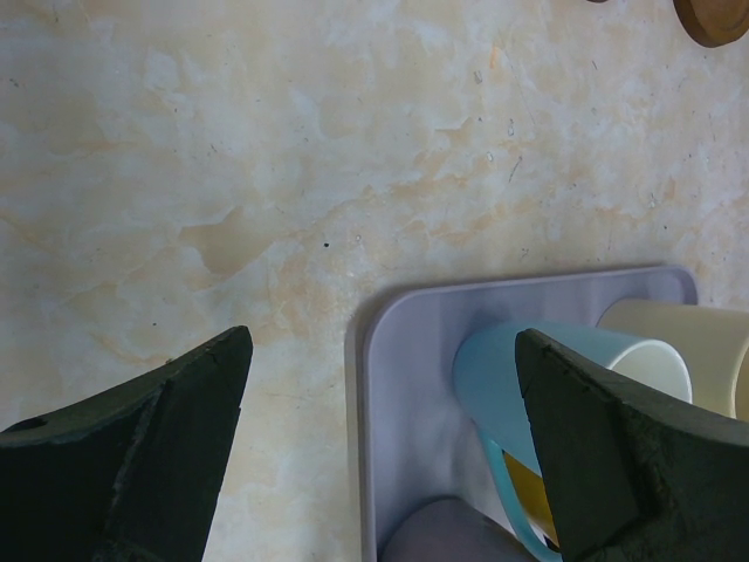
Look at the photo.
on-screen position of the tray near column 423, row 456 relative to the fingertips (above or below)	below
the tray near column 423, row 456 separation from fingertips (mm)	158
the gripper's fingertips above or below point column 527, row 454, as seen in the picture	above
